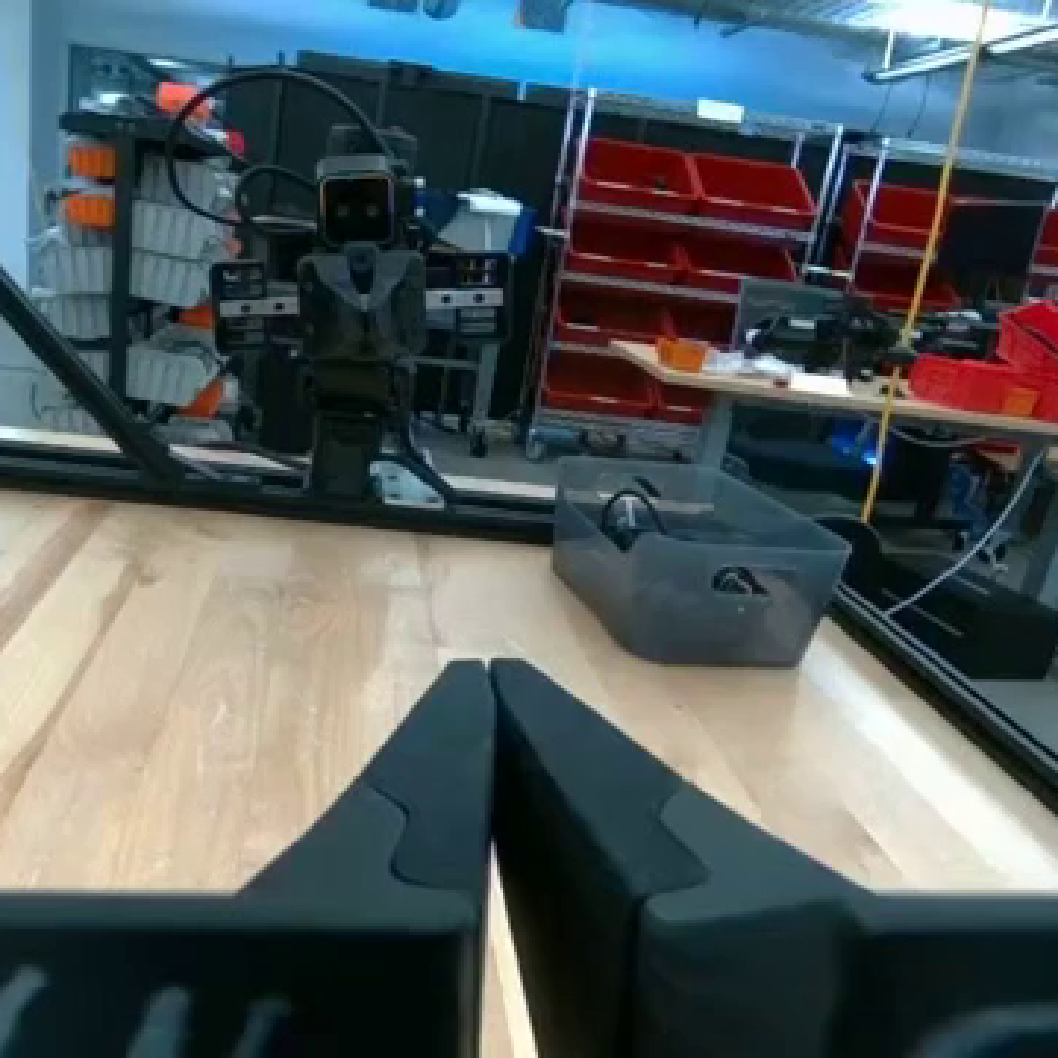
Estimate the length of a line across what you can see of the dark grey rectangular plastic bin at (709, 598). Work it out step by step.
Actual span ≈ 18.7 cm
Opposite edges: (554, 552), (835, 580)
Apparent span = √((835 - 554)² + (580 - 552)²) = 282 px
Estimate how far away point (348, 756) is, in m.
0.435
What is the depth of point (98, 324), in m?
2.570
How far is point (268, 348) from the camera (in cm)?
61.2
